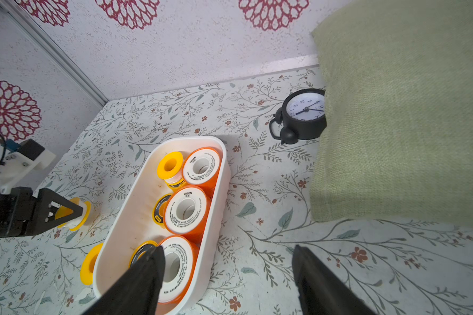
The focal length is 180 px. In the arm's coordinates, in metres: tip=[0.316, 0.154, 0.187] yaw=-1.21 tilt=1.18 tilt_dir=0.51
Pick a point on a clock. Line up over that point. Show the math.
Clock: at (300, 113)
Spot straight below the gripper: (275, 291)
Gap right in the picture ~ 0.090 m
Gap up in the picture ~ 0.246 m
Picture right, in the arm's axes = (cos(yaw), sin(yaw)) = (cos(-1.21), sin(-1.21)) = (0.353, -0.936)
Picture up, in the arm's axes = (-sin(yaw), cos(yaw)) = (0.936, 0.353)
Move = gap right * picture right + gap up * picture up = 0.090 * (0.353, -0.936) + 0.246 * (0.936, 0.353) = (0.262, 0.003) m
New position = tip + move = (0.316, 0.154) + (0.262, 0.003) = (0.578, 0.157) m
Distance to move = sqrt(0.262**2 + 0.003**2) = 0.262 m
Lined up already (within 0.02 m)? 0.262 >= 0.02, so no
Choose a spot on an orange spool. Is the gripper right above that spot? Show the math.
Orange spool: at (202, 164)
Spot straight below the gripper: (275, 291)
Gap right in the picture ~ -0.096 m
Gap up in the picture ~ 0.173 m
Picture right, in the arm's axes = (cos(yaw), sin(yaw)) = (cos(-1.21), sin(-1.21)) = (0.353, -0.936)
Picture up, in the arm's axes = (-sin(yaw), cos(yaw)) = (0.936, 0.353)
Move = gap right * picture right + gap up * picture up = -0.096 * (0.353, -0.936) + 0.173 * (0.936, 0.353) = (0.128, 0.151) m
New position = tip + move = (0.316, 0.154) + (0.128, 0.151) = (0.444, 0.305) m
Distance to move = sqrt(0.128**2 + 0.151**2) = 0.198 m
Lined up (within 0.02 m)? 0.198 >= 0.02, so no
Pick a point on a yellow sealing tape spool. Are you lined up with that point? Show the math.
Yellow sealing tape spool: at (88, 264)
Spot straight below the gripper: (275, 291)
Gap right in the picture ~ -0.301 m
Gap up in the picture ~ 0.038 m
Picture right, in the arm's axes = (cos(yaw), sin(yaw)) = (cos(-1.21), sin(-1.21)) = (0.353, -0.936)
Picture up, in the arm's axes = (-sin(yaw), cos(yaw)) = (0.936, 0.353)
Move = gap right * picture right + gap up * picture up = -0.301 * (0.353, -0.936) + 0.038 * (0.936, 0.353) = (-0.071, 0.295) m
New position = tip + move = (0.316, 0.154) + (-0.071, 0.295) = (0.245, 0.449) m
Distance to move = sqrt((-0.071)**2 + 0.295**2) = 0.303 m
Lined up (within 0.02 m)? 0.303 >= 0.02, so no
